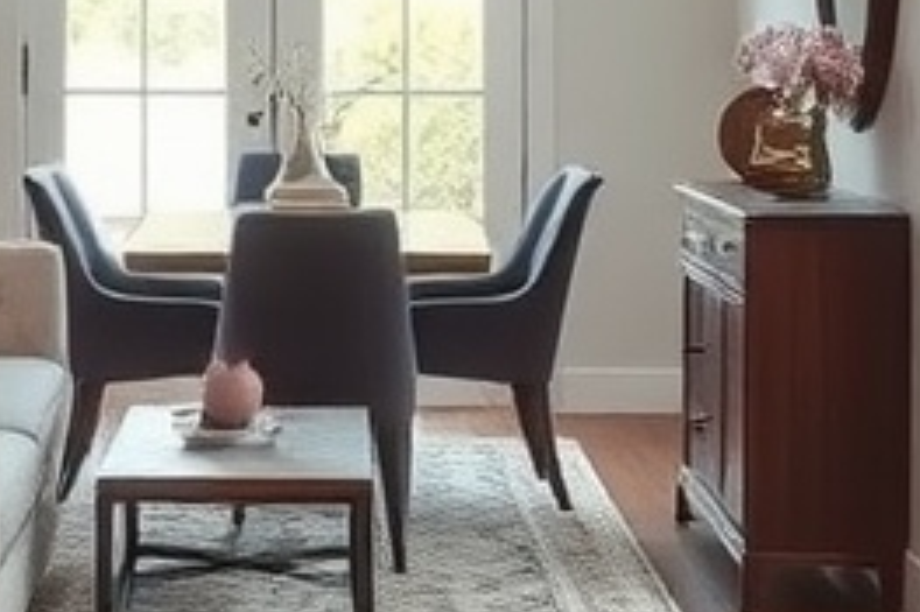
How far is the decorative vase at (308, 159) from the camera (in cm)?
737.5
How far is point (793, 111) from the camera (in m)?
6.430
